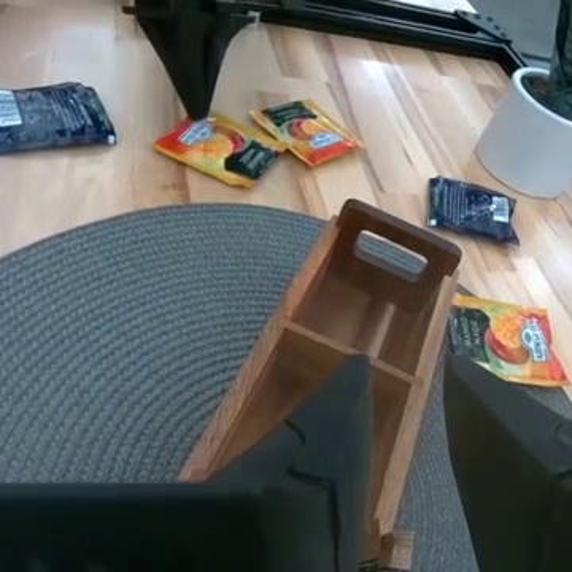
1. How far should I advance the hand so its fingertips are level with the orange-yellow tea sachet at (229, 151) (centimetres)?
28.7 cm
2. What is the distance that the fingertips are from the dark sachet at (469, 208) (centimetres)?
31.8 cm
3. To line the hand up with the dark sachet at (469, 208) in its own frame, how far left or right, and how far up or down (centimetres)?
right 7.1 cm; down 2.8 cm
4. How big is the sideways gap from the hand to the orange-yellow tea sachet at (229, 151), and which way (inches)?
left 4.3 in
